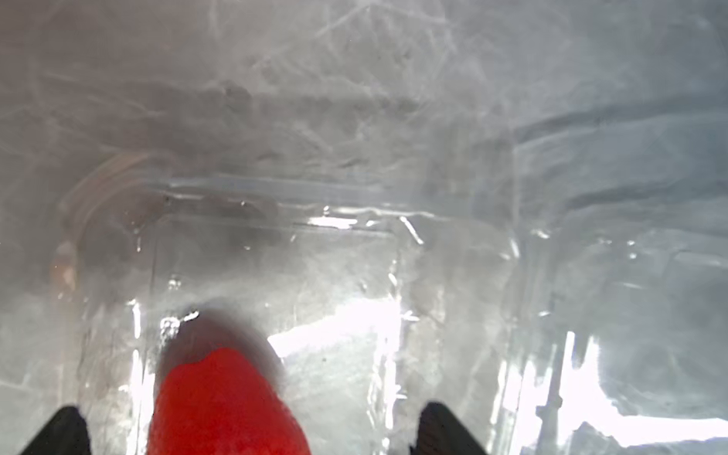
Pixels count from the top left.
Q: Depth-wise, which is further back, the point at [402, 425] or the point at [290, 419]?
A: the point at [402, 425]
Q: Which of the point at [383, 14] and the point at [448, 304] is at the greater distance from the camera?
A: the point at [448, 304]
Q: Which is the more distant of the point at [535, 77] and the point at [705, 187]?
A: the point at [705, 187]
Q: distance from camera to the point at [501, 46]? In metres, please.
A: 0.144 metres
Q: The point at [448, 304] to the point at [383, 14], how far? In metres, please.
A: 0.078 metres
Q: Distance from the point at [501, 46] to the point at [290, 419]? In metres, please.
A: 0.106 metres
